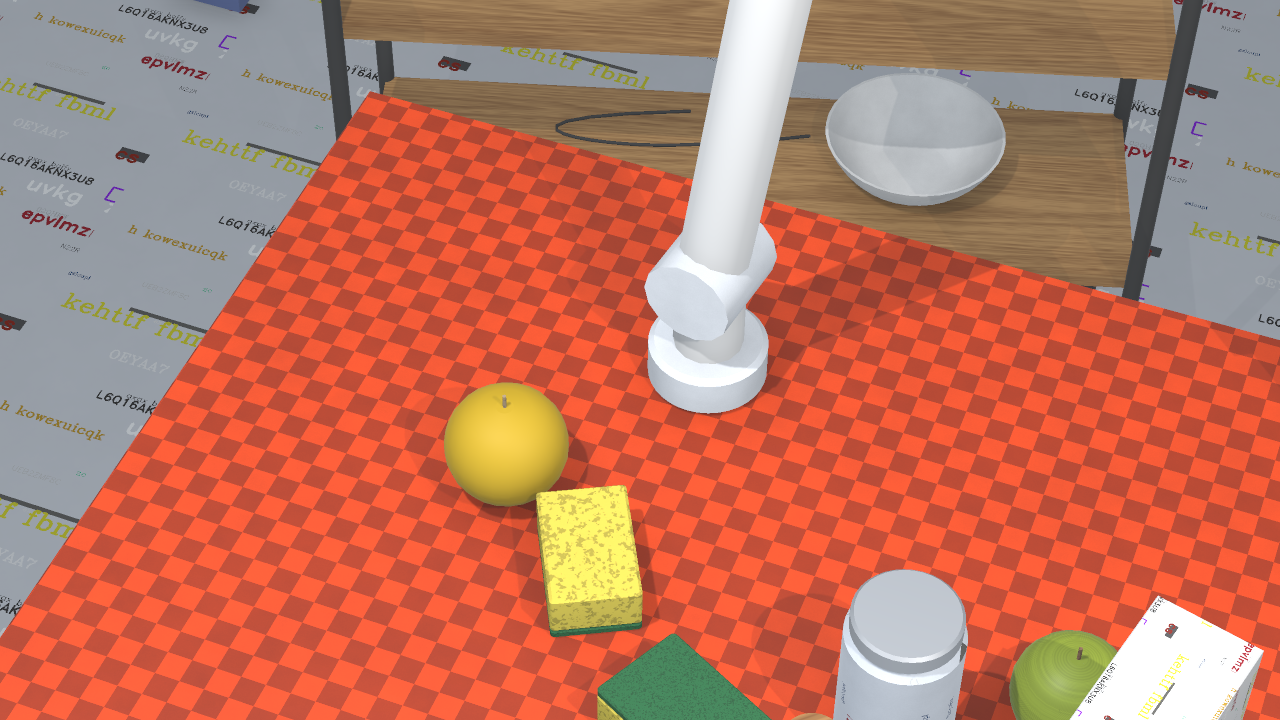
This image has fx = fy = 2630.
### Tell me which of the jar @ (902, 650) and pixel (1172, 51) is more distant from the lens.
Pixel (1172, 51)

### If I'm looking through this camera, how far away is the sponge @ (589, 561) in centimetres?
166 cm

### what depth is pixel (863, 656) at
[centimetres]
152 cm

